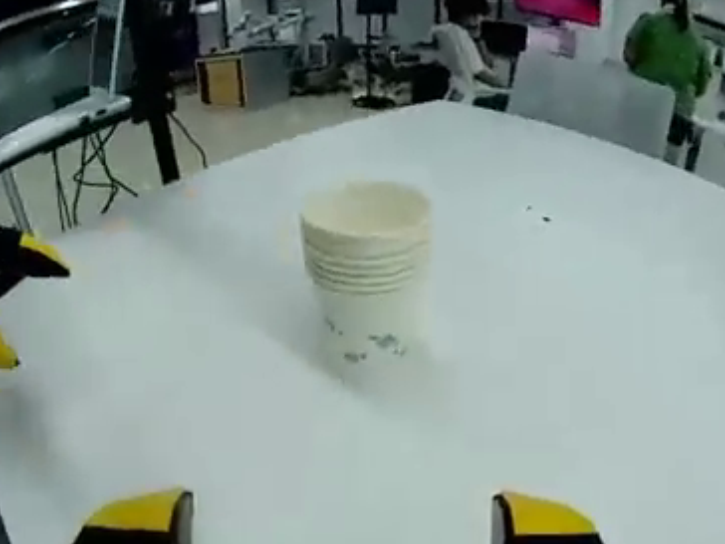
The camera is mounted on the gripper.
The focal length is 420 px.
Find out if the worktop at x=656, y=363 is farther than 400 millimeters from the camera no
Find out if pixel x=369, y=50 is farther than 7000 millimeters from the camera no
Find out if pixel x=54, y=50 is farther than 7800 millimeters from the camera no
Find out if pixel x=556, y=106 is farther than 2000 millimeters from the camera no
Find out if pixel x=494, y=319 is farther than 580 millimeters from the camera no
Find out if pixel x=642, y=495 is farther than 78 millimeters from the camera yes
